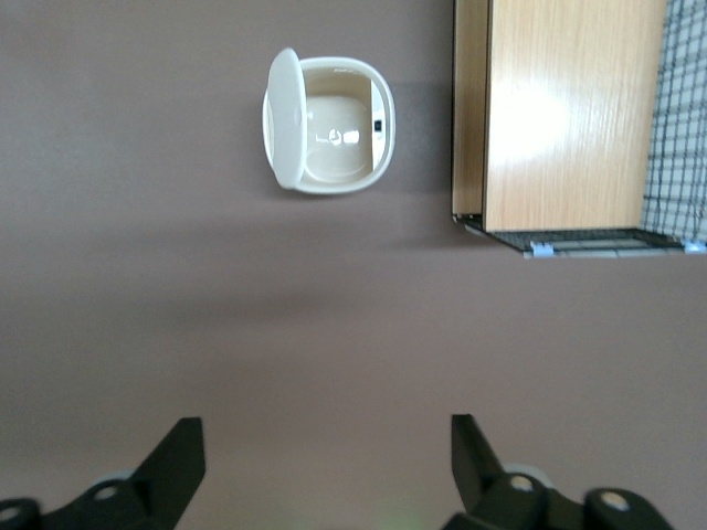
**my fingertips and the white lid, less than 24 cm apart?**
no

